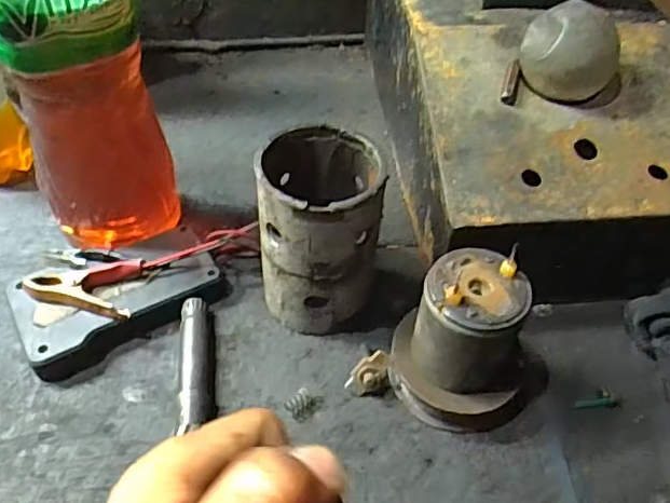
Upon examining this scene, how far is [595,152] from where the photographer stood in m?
0.362

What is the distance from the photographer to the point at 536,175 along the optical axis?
351 mm

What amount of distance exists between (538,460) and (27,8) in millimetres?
337

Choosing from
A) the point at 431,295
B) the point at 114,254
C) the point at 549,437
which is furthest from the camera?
the point at 114,254

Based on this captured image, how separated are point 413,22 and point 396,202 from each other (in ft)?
0.420

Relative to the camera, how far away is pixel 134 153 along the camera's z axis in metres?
0.358

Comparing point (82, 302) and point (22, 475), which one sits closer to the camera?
point (22, 475)

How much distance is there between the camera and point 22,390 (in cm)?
34.1

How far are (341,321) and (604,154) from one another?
0.607 ft

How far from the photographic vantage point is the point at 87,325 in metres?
0.347

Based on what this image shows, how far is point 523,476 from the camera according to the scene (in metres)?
0.315

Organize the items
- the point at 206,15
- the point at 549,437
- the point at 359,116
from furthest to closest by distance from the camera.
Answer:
the point at 206,15, the point at 359,116, the point at 549,437

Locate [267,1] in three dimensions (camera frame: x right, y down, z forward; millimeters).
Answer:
(-68, -249, 606)

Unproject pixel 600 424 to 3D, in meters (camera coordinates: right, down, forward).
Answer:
(0.145, 0.095, 0.333)

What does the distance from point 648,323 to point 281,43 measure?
0.442 m

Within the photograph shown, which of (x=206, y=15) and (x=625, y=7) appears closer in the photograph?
(x=625, y=7)

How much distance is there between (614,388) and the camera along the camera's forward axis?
13.72 inches

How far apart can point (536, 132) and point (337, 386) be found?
0.192 meters

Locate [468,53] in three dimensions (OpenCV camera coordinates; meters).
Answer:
(0.087, -0.128, 0.394)

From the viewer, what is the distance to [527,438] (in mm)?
328

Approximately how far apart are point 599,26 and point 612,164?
81 mm

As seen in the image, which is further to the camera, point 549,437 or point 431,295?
point 549,437

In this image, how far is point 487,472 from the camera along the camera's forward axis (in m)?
0.317
